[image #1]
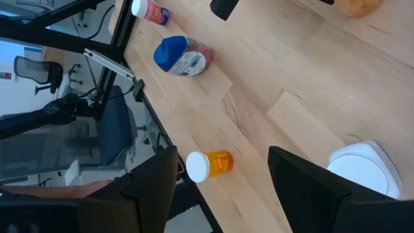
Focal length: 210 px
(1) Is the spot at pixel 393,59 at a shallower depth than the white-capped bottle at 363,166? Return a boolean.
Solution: false
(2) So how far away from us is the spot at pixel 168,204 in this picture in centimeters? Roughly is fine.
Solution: roughly 9 cm
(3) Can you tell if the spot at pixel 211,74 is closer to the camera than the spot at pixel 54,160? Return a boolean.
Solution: true
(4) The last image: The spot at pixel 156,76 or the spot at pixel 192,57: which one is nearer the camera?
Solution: the spot at pixel 192,57
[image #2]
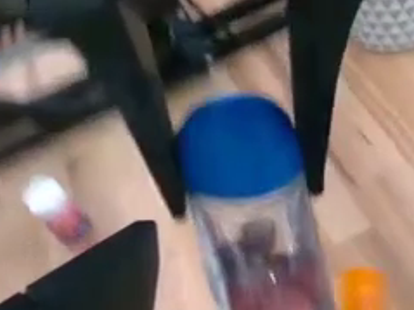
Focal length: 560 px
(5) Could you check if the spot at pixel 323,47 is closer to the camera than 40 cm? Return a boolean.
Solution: true
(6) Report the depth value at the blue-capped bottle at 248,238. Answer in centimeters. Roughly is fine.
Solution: roughly 17 cm
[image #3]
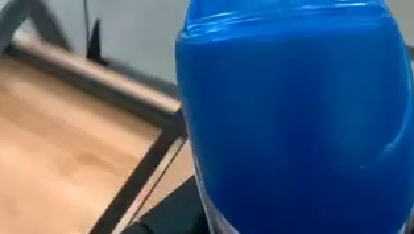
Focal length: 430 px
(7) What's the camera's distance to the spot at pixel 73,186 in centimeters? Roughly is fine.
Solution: roughly 47 cm
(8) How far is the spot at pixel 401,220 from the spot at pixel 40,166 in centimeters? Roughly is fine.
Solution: roughly 47 cm
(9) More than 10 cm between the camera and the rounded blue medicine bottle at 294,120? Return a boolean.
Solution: false
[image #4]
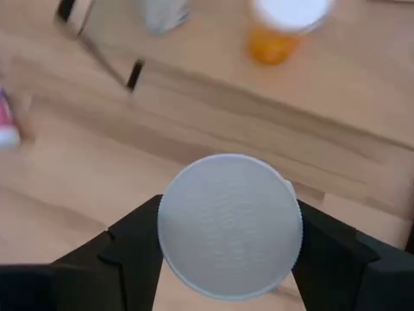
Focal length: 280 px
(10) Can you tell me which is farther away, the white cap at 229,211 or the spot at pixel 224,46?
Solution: the spot at pixel 224,46
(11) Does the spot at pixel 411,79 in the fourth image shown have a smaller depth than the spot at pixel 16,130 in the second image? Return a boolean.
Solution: true
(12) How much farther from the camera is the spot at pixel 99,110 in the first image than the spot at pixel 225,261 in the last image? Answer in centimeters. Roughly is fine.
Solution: 69 cm
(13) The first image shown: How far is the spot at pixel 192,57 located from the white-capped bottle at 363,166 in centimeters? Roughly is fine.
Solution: roughly 27 cm
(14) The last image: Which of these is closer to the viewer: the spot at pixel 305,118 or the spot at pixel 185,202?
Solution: the spot at pixel 185,202
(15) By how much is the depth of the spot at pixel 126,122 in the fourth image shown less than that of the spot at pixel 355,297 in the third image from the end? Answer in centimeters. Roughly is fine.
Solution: 9 cm
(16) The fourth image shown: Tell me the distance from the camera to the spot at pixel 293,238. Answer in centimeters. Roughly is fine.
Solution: roughly 8 cm
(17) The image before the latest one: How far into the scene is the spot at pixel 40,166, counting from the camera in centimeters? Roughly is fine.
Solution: roughly 49 cm
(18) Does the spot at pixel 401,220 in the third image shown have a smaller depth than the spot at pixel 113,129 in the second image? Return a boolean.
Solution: true
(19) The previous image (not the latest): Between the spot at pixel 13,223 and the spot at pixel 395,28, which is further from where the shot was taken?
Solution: the spot at pixel 13,223
